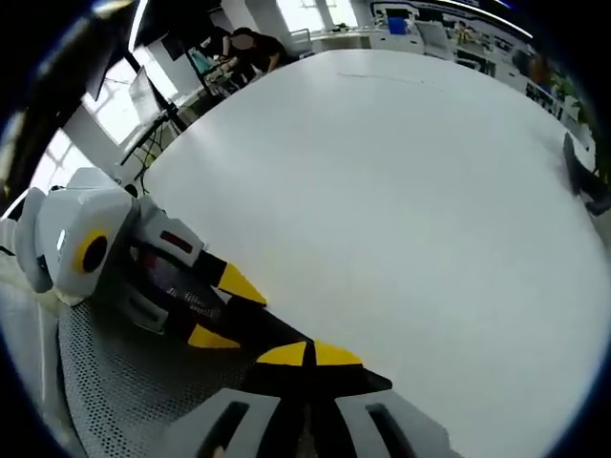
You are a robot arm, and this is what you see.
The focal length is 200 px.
<question>camera to the dark remote near (276, 336) longer than camera to the surface at (383, 100)? (yes/no)</question>
<answer>no</answer>
<question>camera to the surface at (319, 214) longer than camera to the surface at (250, 288)? (yes/no)</question>
<answer>yes</answer>
<question>camera to the surface at (187, 168) longer than camera to the surface at (441, 209)? (yes/no)</question>
<answer>yes</answer>
<question>camera to the surface at (295, 85) longer than camera to the surface at (427, 197)? (yes/no)</question>
<answer>yes</answer>
